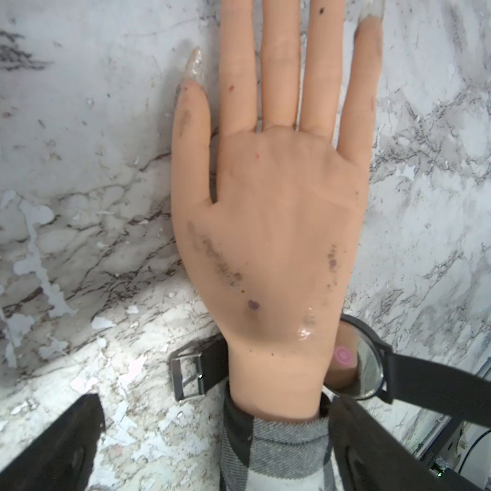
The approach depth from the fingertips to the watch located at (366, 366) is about 53 mm.
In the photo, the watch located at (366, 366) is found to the right of the gripper.
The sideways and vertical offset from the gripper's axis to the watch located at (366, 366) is 90 mm right and 42 mm down.
